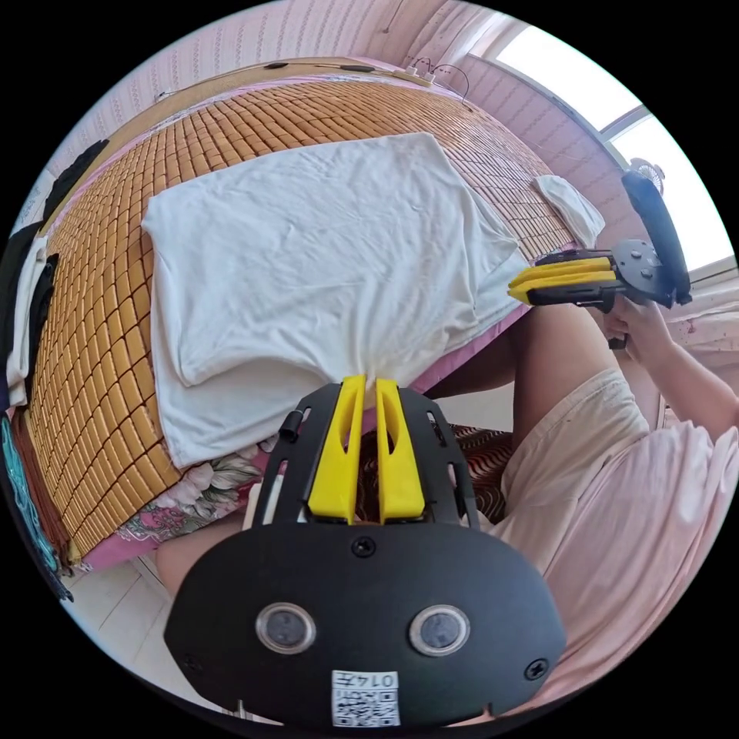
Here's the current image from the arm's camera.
1. What's the range from the camera to the point at (381,245)?
The depth at the point at (381,245) is 198 millimeters.
2. Could you estimate how far the point at (239,367) is from the camera?
From the viewpoint of this photo, the point at (239,367) is 156 millimeters away.
3. Please give distance of the point at (187,362) from the point at (409,265).
distance from the point at (187,362) to the point at (409,265) is roughly 224 millimeters
4. Quick sanity check: the point at (409,265) more than 100 millimeters out from the camera? Write 1 for yes and 0 for no.
1
5. What's the distance between the point at (467,319) and the point at (402,218)?
The point at (467,319) and the point at (402,218) are 137 millimeters apart.
6. Determine whether the point at (269,282) or the point at (402,218) is closer to the camera.
Between the point at (269,282) and the point at (402,218), the lens is nearest to the point at (269,282).
